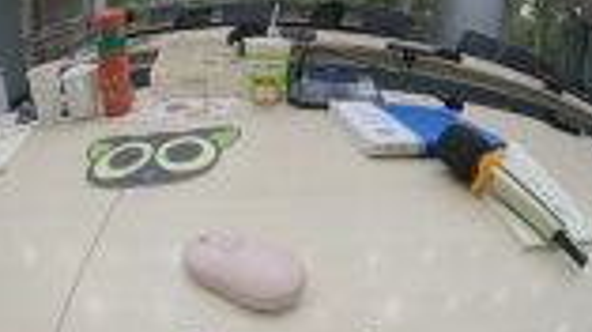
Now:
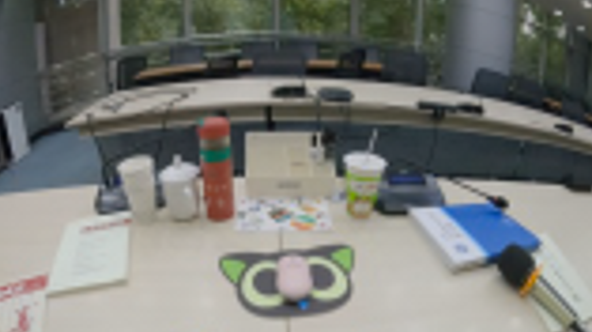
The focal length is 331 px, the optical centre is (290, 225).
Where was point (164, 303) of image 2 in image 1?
[23, 183]
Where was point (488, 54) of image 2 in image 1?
[476, 19]
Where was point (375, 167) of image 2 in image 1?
[277, 46]
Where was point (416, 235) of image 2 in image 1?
[334, 125]
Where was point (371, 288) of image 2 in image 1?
[245, 163]
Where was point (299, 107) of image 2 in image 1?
hidden
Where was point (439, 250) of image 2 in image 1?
[355, 134]
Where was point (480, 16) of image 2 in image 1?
out of view
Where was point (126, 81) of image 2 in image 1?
hidden
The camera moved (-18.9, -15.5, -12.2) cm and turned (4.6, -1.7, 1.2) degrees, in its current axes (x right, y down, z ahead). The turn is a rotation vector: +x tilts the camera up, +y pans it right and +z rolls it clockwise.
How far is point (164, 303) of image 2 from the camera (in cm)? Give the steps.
Same point in image 1: (23, 183)
Lens distortion: too large to triangulate
Depth by eye ≈ 51.4 cm
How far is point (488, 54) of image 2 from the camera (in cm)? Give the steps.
Same point in image 1: (476, 19)
Lens distortion: too large to triangulate
Depth by eye ≈ 314.8 cm
